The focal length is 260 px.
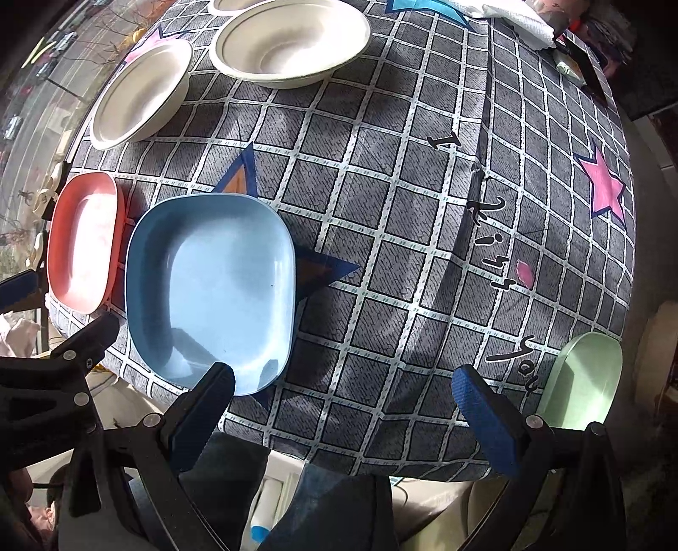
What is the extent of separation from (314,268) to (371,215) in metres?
0.06

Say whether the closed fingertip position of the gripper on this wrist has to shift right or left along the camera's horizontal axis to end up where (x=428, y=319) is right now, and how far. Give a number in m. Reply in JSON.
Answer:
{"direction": "right", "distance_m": 0.067}

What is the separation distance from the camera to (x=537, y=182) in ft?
0.66

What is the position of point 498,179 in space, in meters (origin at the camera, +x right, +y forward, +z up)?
(0.152, 0.201, 0.105)

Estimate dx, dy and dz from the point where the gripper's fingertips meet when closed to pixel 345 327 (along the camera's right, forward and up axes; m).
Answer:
(0.003, 0.073, 0.006)

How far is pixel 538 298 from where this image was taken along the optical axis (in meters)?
0.21

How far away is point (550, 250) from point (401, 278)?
6.94 inches

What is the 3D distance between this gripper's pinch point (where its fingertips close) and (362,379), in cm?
8.6

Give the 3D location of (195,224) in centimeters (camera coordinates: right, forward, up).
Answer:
(-12.4, 19.3, 5.5)

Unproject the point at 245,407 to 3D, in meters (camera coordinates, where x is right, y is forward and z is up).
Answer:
(-0.085, 0.205, -0.106)

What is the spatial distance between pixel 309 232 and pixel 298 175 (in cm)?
4.9

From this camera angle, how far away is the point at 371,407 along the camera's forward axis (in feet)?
0.67

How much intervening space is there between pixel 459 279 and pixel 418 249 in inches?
1.78

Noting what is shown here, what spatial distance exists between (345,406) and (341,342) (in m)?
0.06

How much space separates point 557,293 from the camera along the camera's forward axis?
0.688 feet

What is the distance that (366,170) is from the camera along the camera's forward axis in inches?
7.68

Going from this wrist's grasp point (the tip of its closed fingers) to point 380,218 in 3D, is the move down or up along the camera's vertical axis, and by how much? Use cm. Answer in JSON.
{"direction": "up", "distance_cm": 9.1}

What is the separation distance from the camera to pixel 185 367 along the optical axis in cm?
19.3

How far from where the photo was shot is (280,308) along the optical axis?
194 millimetres

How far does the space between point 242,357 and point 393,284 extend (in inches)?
5.35

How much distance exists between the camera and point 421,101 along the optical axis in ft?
0.63

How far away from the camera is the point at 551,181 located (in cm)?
20.4
